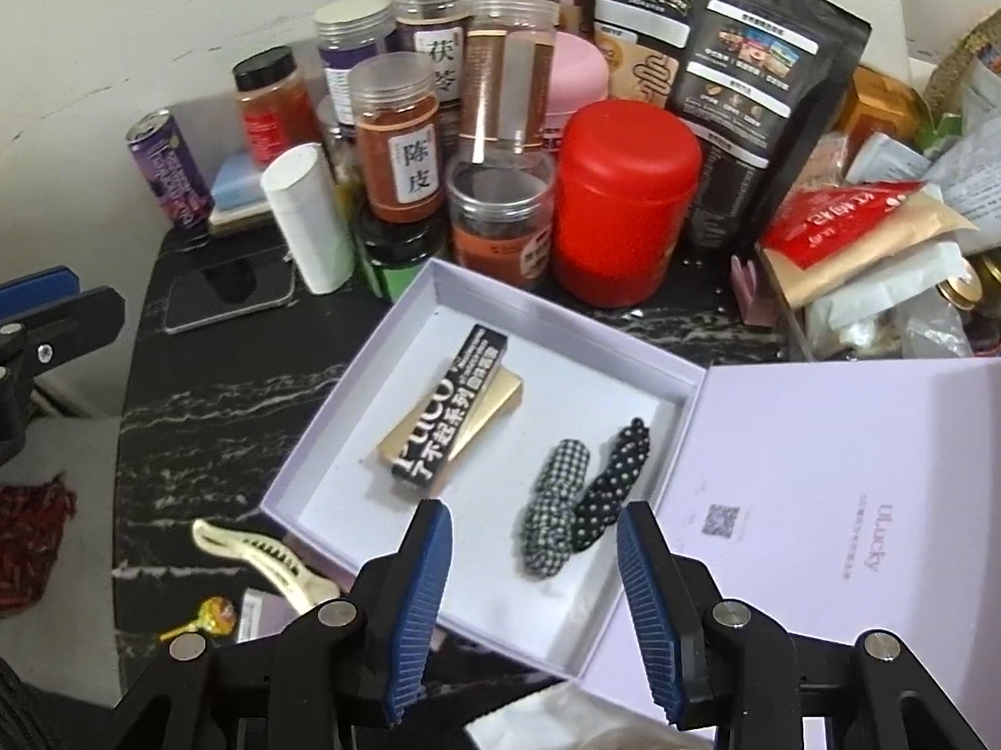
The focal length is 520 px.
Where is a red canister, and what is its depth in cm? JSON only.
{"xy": [631, 158], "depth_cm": 31.2}
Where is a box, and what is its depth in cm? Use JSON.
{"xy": [850, 499], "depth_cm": 22.0}
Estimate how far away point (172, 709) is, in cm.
4.9
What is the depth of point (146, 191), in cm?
44.1
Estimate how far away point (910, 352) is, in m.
0.276
